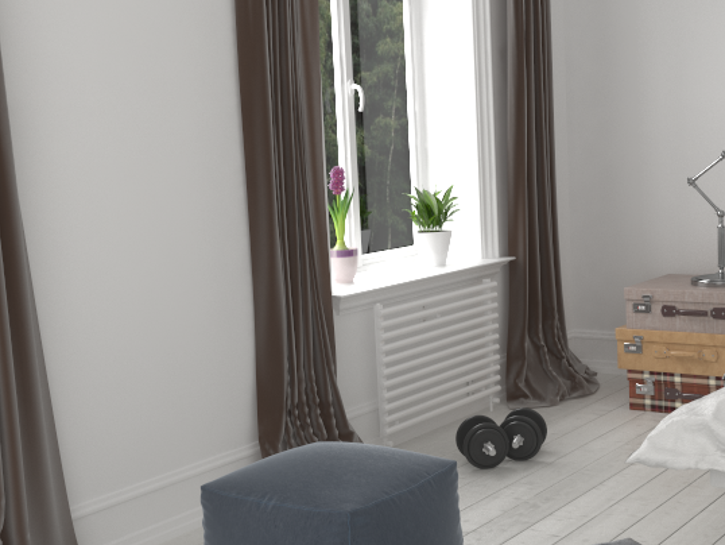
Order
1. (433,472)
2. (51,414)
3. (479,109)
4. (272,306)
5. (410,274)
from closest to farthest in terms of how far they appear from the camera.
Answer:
(433,472) < (51,414) < (272,306) < (410,274) < (479,109)

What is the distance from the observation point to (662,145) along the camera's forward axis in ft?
19.0

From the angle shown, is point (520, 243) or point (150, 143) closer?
point (150, 143)

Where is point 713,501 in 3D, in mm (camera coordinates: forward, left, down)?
(3951, -1182, 770)

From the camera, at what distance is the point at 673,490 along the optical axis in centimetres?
409

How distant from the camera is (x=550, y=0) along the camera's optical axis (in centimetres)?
591

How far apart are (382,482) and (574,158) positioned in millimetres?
3366

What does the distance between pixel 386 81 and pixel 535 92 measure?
732 millimetres

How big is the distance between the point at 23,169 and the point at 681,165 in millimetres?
3403

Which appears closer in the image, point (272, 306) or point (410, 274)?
point (272, 306)

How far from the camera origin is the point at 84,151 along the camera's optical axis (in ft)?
11.9

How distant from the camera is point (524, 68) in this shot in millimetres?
5468

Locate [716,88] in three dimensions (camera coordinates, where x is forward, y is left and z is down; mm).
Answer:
(5590, -1680, -874)

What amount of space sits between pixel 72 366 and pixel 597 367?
327 centimetres

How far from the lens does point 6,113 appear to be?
10.6 feet

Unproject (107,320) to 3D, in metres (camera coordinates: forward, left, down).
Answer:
(3.71, 0.78, 0.15)

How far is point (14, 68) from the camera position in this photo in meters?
3.42

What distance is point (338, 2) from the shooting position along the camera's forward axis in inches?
201

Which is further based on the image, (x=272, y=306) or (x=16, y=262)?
(x=272, y=306)

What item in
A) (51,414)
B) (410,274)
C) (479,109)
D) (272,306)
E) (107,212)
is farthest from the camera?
(479,109)

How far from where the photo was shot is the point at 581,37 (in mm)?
5979

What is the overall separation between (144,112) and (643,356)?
8.32 ft

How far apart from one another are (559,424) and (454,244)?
1.02 metres
